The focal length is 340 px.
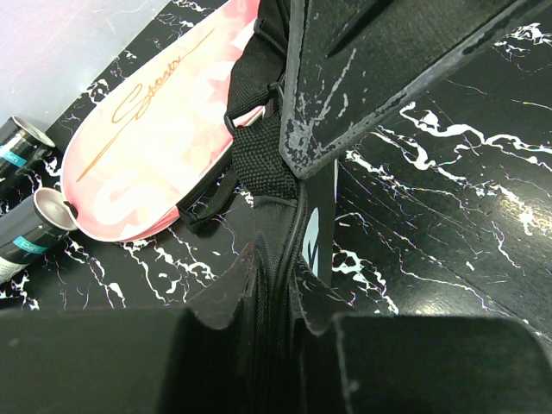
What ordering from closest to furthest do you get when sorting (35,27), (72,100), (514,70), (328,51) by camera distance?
(328,51)
(514,70)
(35,27)
(72,100)

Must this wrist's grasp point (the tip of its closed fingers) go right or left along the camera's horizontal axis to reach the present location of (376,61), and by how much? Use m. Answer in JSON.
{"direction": "right", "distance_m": 0.026}

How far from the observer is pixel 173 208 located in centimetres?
38.3

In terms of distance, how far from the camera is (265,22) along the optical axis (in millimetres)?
163

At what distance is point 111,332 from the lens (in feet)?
0.11

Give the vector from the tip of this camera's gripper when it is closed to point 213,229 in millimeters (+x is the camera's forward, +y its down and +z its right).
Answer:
(231, 3, -70)

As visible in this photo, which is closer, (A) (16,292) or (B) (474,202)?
(B) (474,202)

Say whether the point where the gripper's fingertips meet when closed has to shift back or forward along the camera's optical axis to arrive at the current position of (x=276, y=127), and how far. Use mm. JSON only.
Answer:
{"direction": "back", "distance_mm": 21}

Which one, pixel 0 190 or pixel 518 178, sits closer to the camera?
pixel 518 178

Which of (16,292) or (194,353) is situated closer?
(194,353)

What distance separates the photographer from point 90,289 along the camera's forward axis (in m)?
0.41

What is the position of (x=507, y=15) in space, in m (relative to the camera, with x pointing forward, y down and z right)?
(0.063, -0.037, 0.044)

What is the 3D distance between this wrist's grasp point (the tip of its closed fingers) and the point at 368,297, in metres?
0.18

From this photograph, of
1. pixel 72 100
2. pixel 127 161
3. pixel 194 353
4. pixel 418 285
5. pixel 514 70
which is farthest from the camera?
pixel 72 100

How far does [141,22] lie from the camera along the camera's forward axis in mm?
573

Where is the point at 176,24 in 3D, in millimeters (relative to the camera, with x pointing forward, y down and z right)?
(551, -307, -167)

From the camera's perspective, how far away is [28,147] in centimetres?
49.1

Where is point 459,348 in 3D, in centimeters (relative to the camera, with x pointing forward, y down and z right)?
(3.2, 1.3, 1.7)

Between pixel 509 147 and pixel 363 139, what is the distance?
13.5 cm

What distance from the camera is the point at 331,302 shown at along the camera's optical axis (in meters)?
0.09

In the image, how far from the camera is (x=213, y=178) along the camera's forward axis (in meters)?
0.40

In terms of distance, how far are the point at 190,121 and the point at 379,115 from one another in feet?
1.19

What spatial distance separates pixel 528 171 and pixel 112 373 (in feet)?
1.19

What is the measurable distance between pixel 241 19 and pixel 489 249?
415mm

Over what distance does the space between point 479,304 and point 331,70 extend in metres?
0.26

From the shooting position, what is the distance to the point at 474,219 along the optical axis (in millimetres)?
297

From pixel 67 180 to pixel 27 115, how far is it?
7.20 inches
